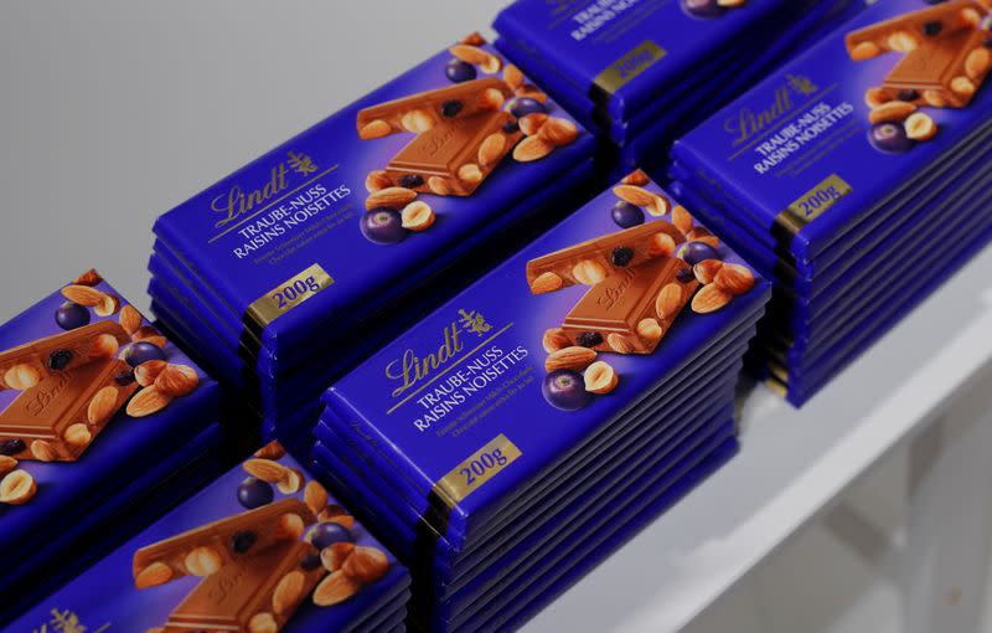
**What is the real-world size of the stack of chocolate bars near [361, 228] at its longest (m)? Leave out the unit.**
0.185

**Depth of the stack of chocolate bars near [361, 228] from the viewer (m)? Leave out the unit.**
0.980

